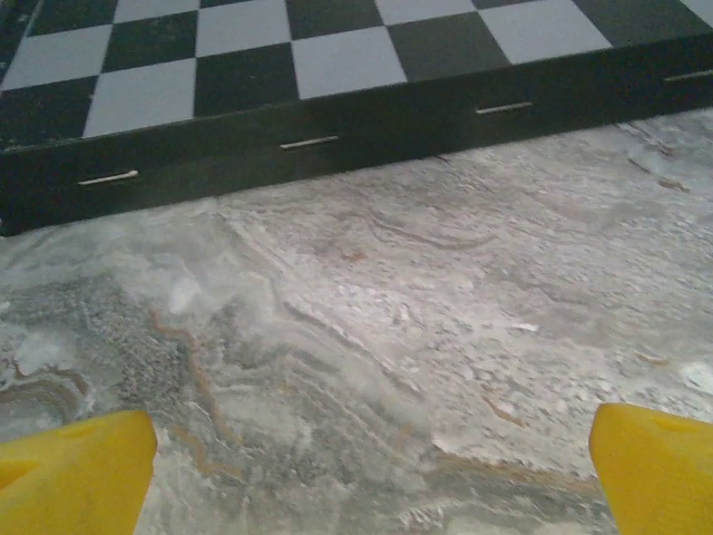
> how much distance between gripper fingers and the black-and-white checkerboard at pixel [301, 55]
[A] 7.5 centimetres [B] 14.8 centimetres
[B]
